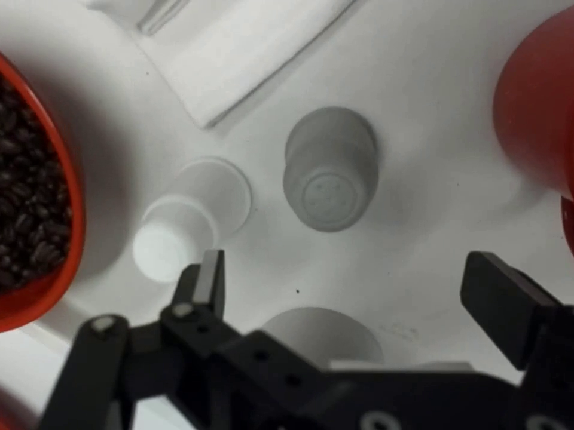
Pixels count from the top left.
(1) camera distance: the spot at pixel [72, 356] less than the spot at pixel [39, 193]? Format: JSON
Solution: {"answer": true}
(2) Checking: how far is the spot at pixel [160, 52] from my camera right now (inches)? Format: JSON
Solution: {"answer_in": 8.2}
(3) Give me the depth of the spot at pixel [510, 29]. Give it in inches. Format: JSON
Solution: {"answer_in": 7.8}
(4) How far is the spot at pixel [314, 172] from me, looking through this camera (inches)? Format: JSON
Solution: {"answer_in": 6.1}
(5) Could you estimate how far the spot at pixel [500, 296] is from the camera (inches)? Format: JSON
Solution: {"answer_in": 5.6}
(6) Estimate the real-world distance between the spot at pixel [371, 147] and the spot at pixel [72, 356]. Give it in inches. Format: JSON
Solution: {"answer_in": 5.7}
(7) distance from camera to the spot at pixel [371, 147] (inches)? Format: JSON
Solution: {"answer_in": 7.7}
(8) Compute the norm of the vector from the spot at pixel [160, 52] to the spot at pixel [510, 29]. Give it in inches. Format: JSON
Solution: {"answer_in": 6.2}
